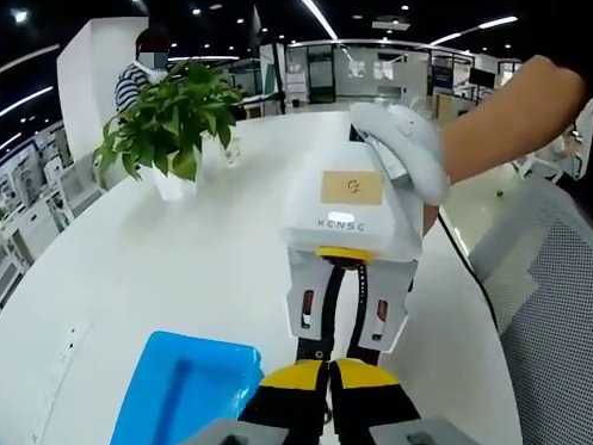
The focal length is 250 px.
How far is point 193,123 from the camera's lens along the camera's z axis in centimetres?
49.2

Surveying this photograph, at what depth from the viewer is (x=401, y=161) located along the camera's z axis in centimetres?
9.9

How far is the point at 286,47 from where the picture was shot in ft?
16.764

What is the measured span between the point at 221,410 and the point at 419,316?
23.4 cm

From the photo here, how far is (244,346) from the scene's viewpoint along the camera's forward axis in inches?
7.52

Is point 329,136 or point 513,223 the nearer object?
point 513,223

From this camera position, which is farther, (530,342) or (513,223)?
(513,223)

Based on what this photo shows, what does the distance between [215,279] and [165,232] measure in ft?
0.725

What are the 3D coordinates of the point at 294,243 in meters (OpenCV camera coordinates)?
(-0.001, 0.010, 0.113)

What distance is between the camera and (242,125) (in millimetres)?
1490

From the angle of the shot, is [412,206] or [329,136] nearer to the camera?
[412,206]

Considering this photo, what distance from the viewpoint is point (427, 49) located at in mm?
4348

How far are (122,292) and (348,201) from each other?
1.365 ft

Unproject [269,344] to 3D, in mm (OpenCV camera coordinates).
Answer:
(-32, 129, 246)

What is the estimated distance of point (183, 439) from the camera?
0.152 meters

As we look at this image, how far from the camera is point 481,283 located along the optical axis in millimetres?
286

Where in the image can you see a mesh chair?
[590,354]

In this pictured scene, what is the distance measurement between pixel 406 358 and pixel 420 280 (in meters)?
0.116
